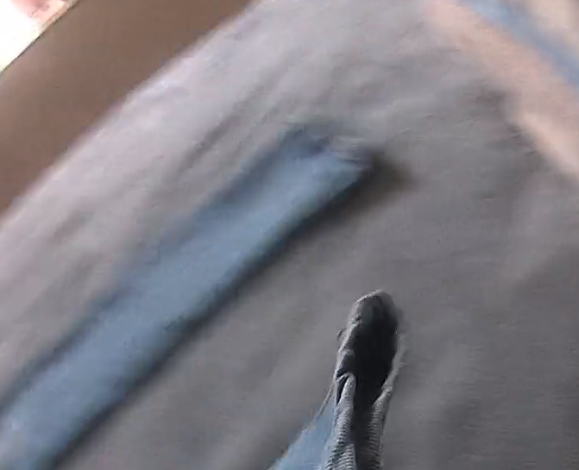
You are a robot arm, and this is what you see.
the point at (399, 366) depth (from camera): 11.9 inches.
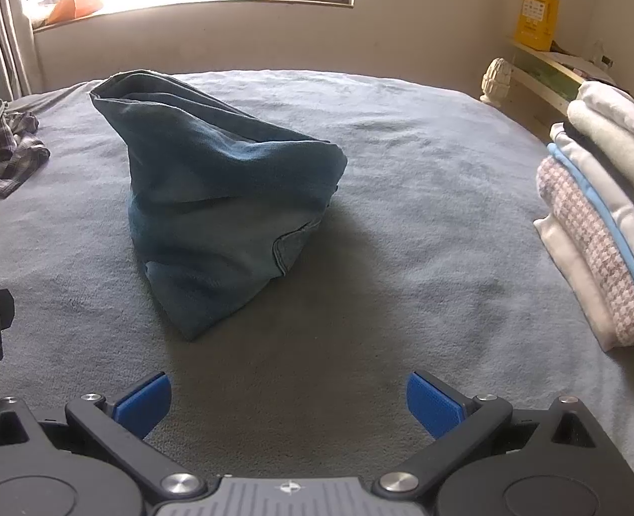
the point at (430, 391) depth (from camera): 4.6 inches.
